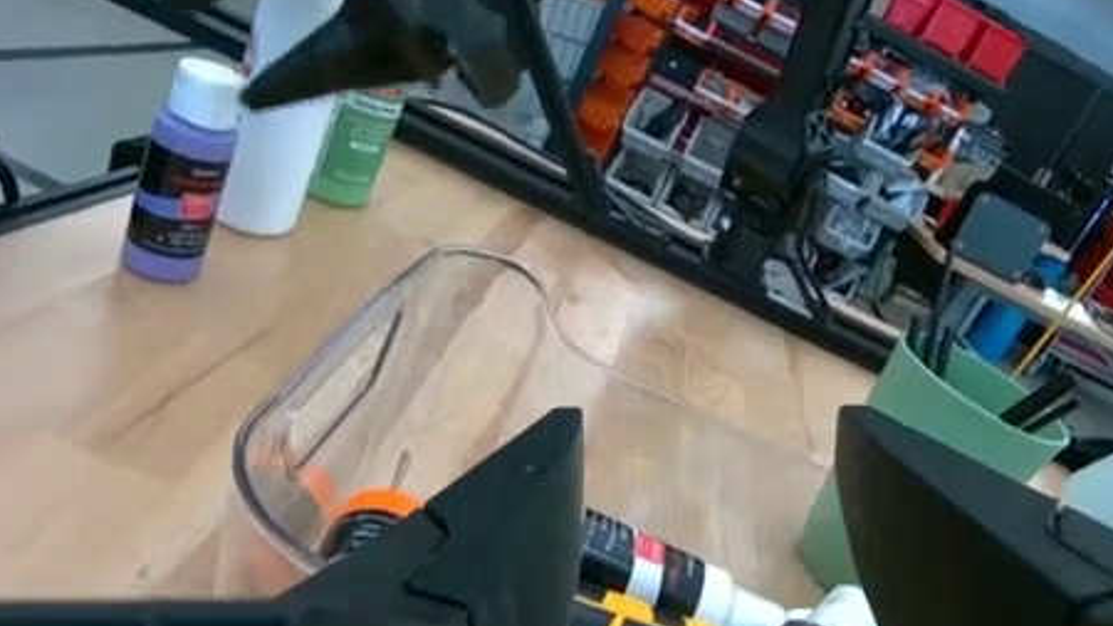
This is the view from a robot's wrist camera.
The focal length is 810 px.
Range to the green bottle located at x=357, y=139? Answer: 49.8 cm
real length of the purple bottle located at x=176, y=169? Answer: 10.3 cm
Tell me: the purple bottle located at x=176, y=169 or the white jar, which is nearer the camera? Answer: the purple bottle
